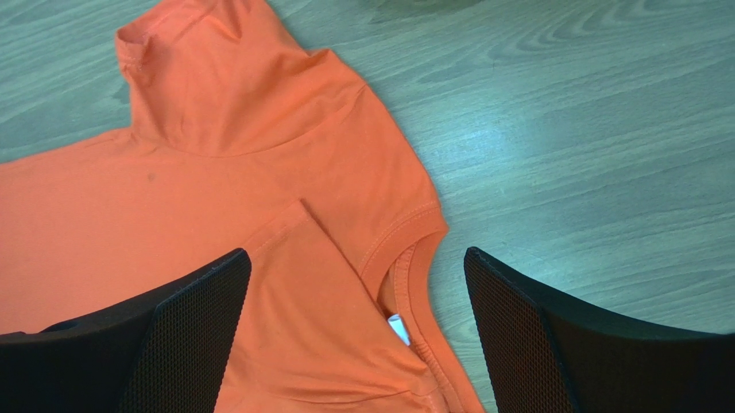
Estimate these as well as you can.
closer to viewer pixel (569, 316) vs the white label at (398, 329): pixel (569, 316)
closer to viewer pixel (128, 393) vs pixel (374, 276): pixel (128, 393)
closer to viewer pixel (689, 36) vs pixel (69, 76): pixel (689, 36)
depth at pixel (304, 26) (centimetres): 31
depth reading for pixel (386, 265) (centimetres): 32
